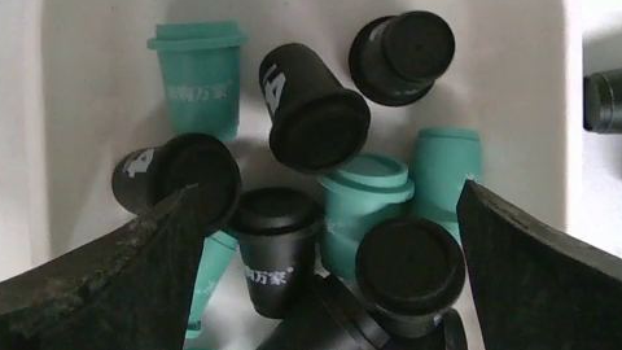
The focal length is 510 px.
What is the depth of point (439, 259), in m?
0.17
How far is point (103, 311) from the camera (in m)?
0.08
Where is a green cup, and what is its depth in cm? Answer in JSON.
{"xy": [200, 55], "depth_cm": 17.5}
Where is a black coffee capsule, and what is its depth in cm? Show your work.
Position in the image: (320, 117)
Edges: (270, 148), (336, 78)
Size in the image = sqrt((336 - 270)^2 + (148 - 78)^2) = 96 px
Actual size: about 3.1 cm
Distance = focal length * actual size / size in the image = 510 * 3.1 / 96 = 16.5 cm
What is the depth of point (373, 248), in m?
0.17
